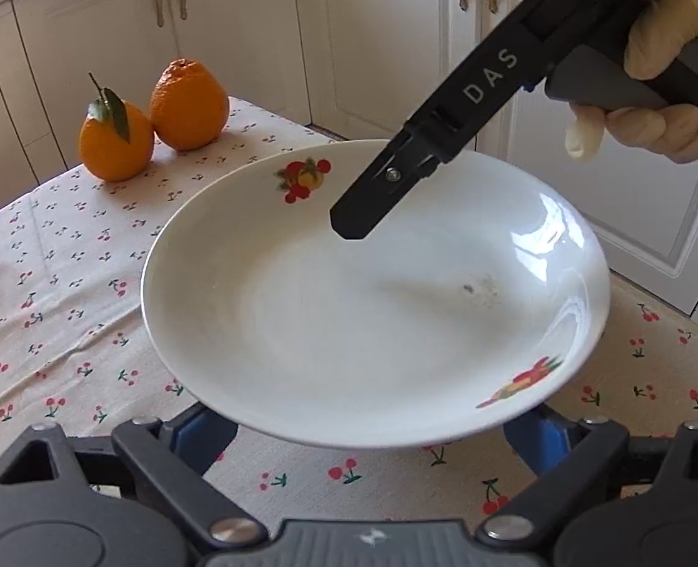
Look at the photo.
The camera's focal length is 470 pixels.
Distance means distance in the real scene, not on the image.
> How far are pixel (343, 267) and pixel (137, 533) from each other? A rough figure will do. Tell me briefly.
About 16 cm, straight-line.
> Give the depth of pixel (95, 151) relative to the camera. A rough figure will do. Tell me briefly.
Looks like 38 cm.
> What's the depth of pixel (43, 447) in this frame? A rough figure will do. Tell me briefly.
Looks like 8 cm.
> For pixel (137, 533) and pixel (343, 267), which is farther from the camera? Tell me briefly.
Pixel (343, 267) is farther.
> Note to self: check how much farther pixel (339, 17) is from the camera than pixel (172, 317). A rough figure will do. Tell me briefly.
93 cm, approximately.
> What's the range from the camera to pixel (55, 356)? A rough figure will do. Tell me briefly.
26 cm or so.
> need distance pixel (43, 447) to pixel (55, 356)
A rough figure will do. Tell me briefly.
I get 22 cm.
